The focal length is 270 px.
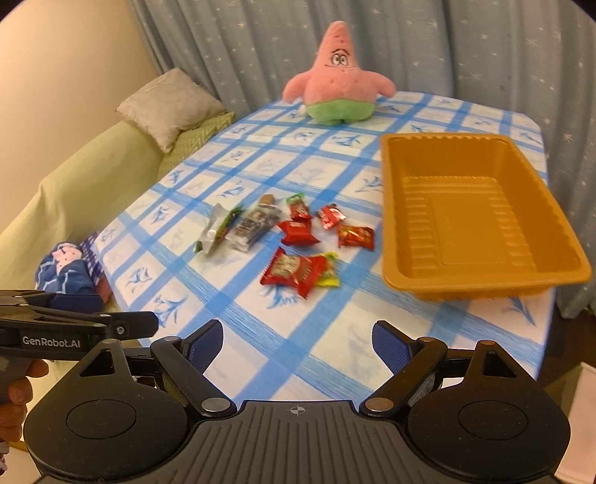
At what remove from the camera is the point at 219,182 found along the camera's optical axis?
54.2 cm

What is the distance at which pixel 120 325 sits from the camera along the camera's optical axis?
0.15 meters

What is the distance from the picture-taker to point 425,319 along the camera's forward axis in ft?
0.82

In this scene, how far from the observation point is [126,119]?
1.14m

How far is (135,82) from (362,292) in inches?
70.71

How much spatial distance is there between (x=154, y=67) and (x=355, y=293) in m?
1.84

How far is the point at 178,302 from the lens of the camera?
34.9cm

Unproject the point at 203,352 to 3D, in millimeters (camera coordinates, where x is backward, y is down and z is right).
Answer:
(-102, 37, -37)

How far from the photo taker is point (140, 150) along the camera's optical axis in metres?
1.19

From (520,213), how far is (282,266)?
0.32 metres

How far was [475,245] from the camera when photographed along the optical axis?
28.5 centimetres

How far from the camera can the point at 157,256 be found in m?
0.43

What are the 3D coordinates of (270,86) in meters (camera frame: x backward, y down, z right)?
(-1.040, -0.741, -0.114)

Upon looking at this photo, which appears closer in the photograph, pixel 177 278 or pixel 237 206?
pixel 177 278

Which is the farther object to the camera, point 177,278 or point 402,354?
point 177,278

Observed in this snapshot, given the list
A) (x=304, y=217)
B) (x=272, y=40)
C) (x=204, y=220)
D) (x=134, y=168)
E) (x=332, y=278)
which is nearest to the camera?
(x=332, y=278)

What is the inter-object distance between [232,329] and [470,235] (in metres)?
0.30

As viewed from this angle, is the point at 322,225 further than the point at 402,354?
Yes

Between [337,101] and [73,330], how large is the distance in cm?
58.5

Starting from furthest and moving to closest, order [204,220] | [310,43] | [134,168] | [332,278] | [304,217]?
[134,168]
[310,43]
[204,220]
[304,217]
[332,278]

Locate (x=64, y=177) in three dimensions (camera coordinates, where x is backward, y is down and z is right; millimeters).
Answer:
(-956, -386, -1117)

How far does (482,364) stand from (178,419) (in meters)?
0.08

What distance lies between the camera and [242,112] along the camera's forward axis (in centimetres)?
129.7
